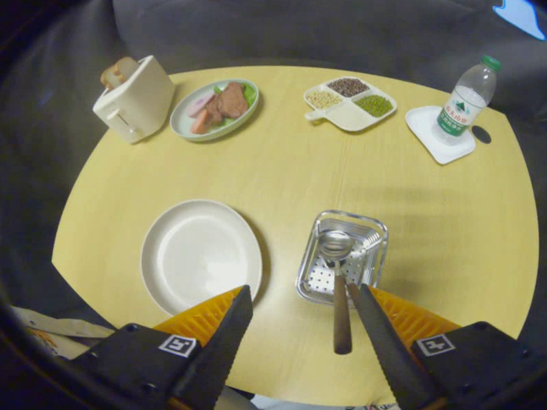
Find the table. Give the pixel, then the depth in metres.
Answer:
(294,158), 0.381 metres

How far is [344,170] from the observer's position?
35.3cm

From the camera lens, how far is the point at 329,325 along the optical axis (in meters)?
0.27

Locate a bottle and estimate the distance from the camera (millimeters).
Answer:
[468,101], 212 millimeters

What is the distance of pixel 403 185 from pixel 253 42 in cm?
62.1

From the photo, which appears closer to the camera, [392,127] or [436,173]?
[436,173]

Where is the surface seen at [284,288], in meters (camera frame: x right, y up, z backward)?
(0.012, -0.135, -0.301)

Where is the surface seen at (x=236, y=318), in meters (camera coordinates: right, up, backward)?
(-0.024, -0.072, -0.112)

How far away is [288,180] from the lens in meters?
0.37

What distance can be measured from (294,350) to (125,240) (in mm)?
385

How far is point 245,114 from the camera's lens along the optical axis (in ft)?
1.33

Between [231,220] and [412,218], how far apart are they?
27.7cm

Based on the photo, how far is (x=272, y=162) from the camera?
385 mm

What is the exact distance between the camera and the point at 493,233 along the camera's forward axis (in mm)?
248

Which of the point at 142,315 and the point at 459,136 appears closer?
the point at 459,136

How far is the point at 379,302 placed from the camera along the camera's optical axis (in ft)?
0.37

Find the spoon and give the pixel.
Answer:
(339, 283)

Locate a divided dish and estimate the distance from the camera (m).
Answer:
[350, 105], 0.391 m

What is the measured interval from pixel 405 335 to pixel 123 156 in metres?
0.65

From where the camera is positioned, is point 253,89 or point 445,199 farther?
point 253,89

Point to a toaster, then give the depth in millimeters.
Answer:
(135, 101), 373 millimeters

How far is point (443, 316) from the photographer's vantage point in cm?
22.6

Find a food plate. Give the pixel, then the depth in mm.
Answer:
[214,109], 428 mm
